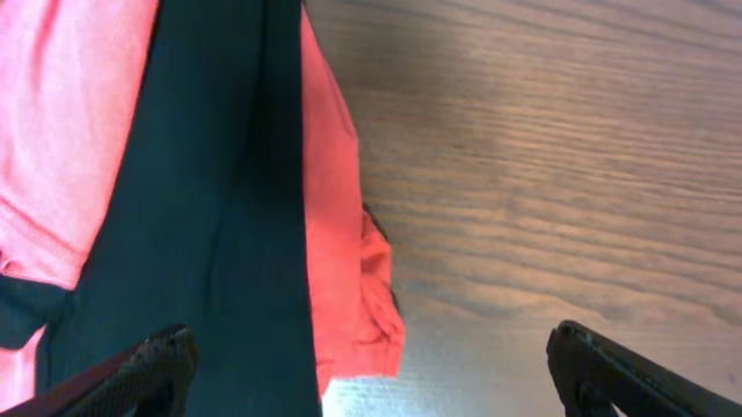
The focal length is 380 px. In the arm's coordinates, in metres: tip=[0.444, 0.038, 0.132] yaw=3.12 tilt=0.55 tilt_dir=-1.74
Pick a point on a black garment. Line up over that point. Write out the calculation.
Black garment: pixel (197, 264)
Spot straight below the gripper: (351, 285)
Error right in the picture ≈ -0.084 m
Error up in the picture ≈ 0.011 m
Picture right, in the arm's axes = (cos(yaw), sin(yaw)) = (cos(3.12), sin(3.12)) = (-1.000, 0.022)
Picture up, in the arm's axes = (-sin(yaw), cos(yaw)) = (-0.022, -1.000)
Move = error right * picture right + error up * picture up = -0.084 * (-1.000, 0.022) + 0.011 * (-0.022, -1.000) = (0.084, -0.013) m
Target = tip + move = (0.444, 0.038) + (0.084, -0.013) = (0.528, 0.025) m
Distance to move = sqrt(0.084^2 + (-0.013)^2) = 0.085 m
Already lined up (within 0.02 m)? 0.085 >= 0.02, so no
